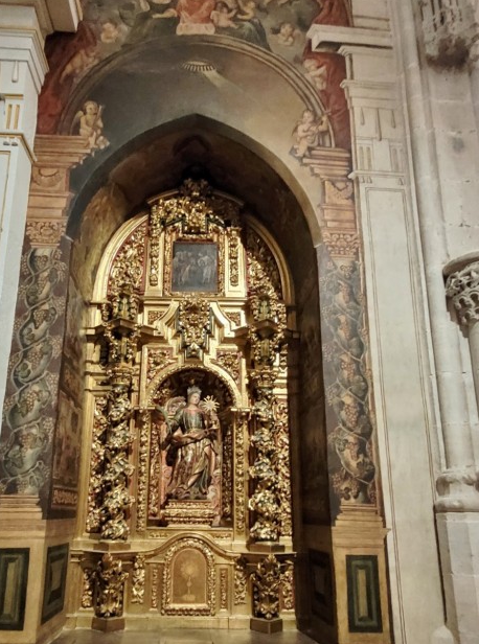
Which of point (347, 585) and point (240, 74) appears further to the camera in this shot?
point (240, 74)

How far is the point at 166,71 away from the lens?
5220mm

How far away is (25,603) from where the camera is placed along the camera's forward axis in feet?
11.3

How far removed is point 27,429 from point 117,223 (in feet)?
9.17

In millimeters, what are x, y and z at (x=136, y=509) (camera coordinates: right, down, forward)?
(-1050, 1912, 5023)

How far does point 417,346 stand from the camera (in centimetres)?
436

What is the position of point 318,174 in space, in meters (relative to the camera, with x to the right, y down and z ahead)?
(0.70, -1.31, 4.90)

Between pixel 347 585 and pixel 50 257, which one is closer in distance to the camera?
pixel 347 585

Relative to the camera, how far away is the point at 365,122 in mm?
5057

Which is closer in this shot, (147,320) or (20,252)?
(20,252)

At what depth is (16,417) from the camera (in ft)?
12.7

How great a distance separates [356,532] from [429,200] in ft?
9.24

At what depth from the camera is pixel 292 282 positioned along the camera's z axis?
5.74m

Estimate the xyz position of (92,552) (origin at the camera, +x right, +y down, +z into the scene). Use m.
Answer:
(-1.39, 2.18, 4.60)

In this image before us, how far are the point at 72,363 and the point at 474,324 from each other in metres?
3.46

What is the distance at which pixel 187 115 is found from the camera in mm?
5124

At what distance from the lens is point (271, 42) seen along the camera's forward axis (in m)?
5.36

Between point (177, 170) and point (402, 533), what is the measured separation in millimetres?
4323

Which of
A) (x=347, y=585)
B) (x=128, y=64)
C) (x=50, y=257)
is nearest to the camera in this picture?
(x=347, y=585)

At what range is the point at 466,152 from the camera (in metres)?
4.82

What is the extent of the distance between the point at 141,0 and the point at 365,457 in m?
4.81

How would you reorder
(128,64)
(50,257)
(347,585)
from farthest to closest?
1. (128,64)
2. (50,257)
3. (347,585)

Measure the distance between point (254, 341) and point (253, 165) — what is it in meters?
1.76
